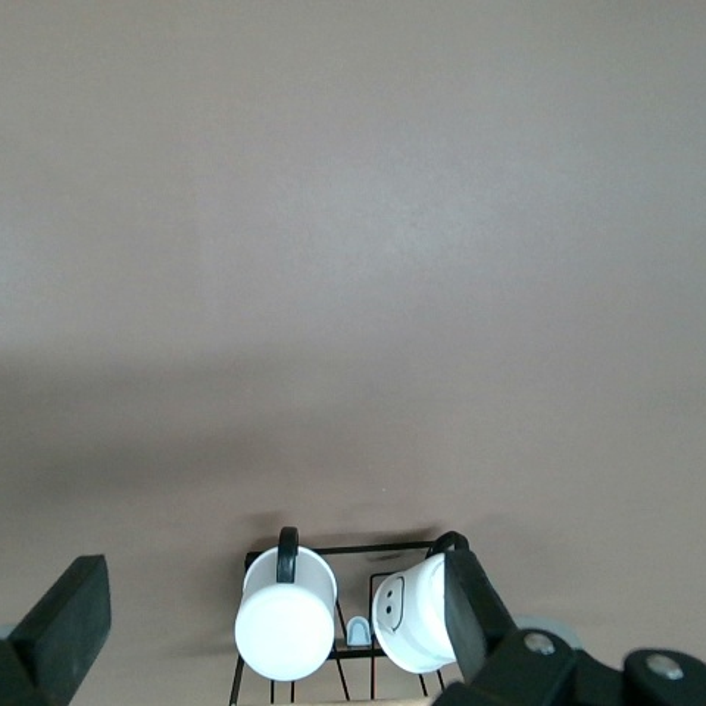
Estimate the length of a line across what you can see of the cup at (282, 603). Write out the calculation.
Actual size ~ 8.3 cm
Edge pixels: (242, 601), (334, 607)
Apparent size = sqrt((334 - 242)**2 + (607 - 601)**2) = 92 px
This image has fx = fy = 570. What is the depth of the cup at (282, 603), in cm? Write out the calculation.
Distance from the camera = focal length * actual size / apparent size = 570 * 8.3 / 92 = 51.4 cm
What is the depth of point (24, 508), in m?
0.635
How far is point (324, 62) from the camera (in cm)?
56.7
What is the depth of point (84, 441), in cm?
62.4
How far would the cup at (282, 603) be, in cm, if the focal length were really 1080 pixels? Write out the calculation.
Distance from the camera = focal length * actual size / apparent size = 1080 * 8.3 / 92 = 97.4 cm
